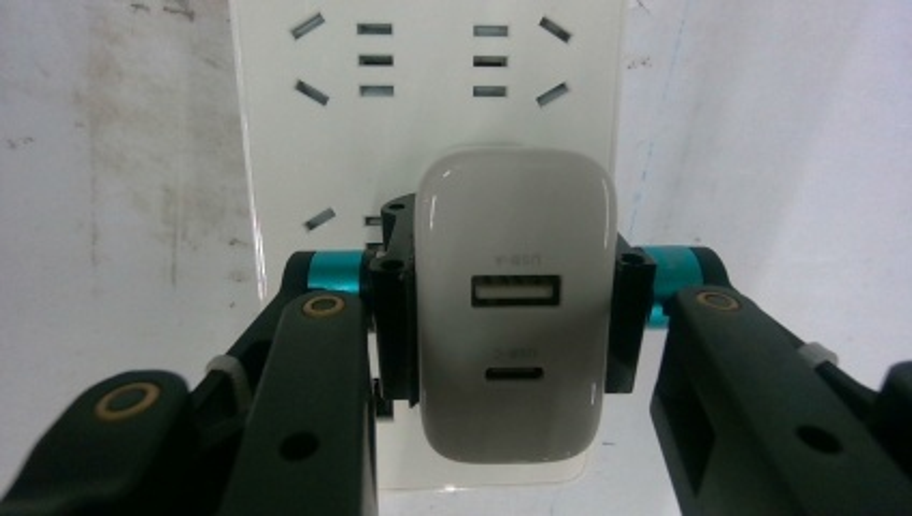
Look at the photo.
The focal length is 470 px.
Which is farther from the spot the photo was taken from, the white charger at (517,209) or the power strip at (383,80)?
The power strip.
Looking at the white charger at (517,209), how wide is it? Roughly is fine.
Roughly 4 cm.
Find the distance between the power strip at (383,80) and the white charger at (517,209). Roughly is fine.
Roughly 5 cm.
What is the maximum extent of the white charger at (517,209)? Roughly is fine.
Roughly 6 cm.
